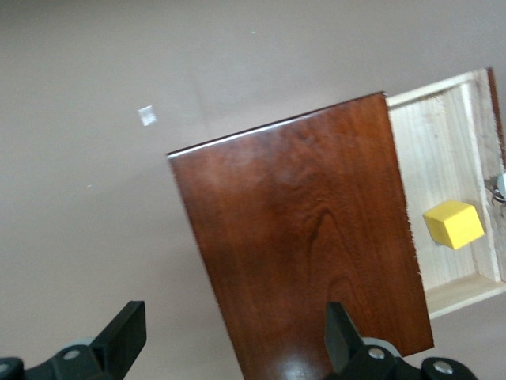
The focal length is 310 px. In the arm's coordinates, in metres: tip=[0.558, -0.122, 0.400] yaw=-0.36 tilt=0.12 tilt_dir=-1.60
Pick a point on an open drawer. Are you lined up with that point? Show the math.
Open drawer: pixel (451, 199)
Where the gripper would land: (239, 213)
Error right in the image ≈ 0.324 m
Error up in the image ≈ -0.015 m, after correcting for the viewing angle (in raw pixels, the point is above the landing spot)
Image right, in the arm's axes = (cos(yaw), sin(yaw)) = (cos(-0.36), sin(-0.36)) = (0.936, -0.352)
Image up, in the arm's axes = (-sin(yaw), cos(yaw)) = (0.352, 0.936)
Move = error right × image right + error up × image up = 0.324 × (0.936, -0.352) + (-0.015) × (0.352, 0.936) = (0.298, -0.128) m
Target = tip + move = (0.558, -0.122) + (0.298, -0.128) = (0.856, -0.250) m
Length of the move = √(0.298² + (-0.128)²) = 0.324 m
Lined up (within 0.02 m)? 0.324 ≥ 0.02, so no
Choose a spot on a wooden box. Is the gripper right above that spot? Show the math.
Wooden box: pixel (301, 237)
Where the gripper would land: (239, 213)
Error right in the image ≈ 0.073 m
Error up in the image ≈ -0.031 m
Image right, in the arm's axes = (cos(yaw), sin(yaw)) = (cos(-0.36), sin(-0.36)) = (0.936, -0.352)
Image up, in the arm's axes = (-sin(yaw), cos(yaw)) = (0.352, 0.936)
Move = error right × image right + error up × image up = 0.073 × (0.936, -0.352) + (-0.031) × (0.352, 0.936) = (0.057, -0.055) m
Target = tip + move = (0.558, -0.122) + (0.057, -0.055) = (0.615, -0.177) m
Length of the move = √(0.057² + (-0.055)²) = 0.079 m
Lined up (within 0.02 m)? 0.079 ≥ 0.02, so no
